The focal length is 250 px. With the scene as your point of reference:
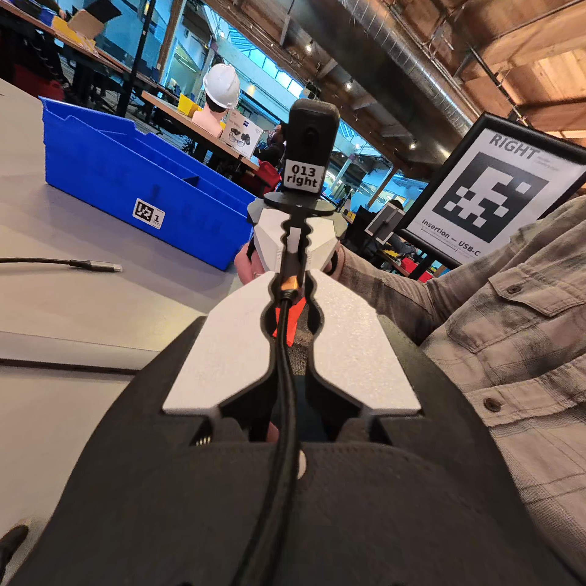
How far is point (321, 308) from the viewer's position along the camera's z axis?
97 mm

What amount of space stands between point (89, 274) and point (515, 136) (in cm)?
80.6

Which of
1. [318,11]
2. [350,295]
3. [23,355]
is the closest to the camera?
[350,295]

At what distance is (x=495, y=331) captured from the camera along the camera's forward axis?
0.884ft

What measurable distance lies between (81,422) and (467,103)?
199.78 inches

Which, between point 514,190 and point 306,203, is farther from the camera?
point 514,190

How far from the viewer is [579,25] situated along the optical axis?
2260 mm

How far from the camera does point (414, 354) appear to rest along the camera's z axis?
77mm

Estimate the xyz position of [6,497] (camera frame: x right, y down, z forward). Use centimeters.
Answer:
(-13.8, 9.9, 11.9)

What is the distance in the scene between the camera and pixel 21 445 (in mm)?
135

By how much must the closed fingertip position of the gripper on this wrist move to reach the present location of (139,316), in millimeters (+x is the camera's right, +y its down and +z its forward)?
(-154, 35, 104)

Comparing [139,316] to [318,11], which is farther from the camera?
[318,11]

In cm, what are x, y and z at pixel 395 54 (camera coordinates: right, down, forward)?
(130.7, -305.4, 314.8)

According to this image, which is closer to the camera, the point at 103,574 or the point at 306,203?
the point at 103,574

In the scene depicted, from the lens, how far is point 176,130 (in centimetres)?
166.3

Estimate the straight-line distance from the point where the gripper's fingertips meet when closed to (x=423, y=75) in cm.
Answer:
453.1

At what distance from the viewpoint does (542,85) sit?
10.532 feet

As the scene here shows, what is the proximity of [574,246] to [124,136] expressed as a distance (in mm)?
684

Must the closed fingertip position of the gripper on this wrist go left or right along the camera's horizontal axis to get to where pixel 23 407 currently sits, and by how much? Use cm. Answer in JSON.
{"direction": "left", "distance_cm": 16.1}

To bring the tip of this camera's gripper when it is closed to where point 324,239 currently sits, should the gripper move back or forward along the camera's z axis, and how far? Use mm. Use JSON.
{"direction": "forward", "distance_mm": 43}

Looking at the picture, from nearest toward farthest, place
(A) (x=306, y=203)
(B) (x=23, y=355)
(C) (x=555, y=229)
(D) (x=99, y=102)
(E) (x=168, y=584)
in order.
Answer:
(E) (x=168, y=584)
(B) (x=23, y=355)
(A) (x=306, y=203)
(C) (x=555, y=229)
(D) (x=99, y=102)

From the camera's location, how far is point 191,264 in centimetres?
37.9

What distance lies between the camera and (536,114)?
3.50 m

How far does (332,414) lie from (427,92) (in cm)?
474.3

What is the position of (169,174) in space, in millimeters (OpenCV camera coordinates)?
(-167, -159, 331)

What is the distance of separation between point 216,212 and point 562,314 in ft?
1.35
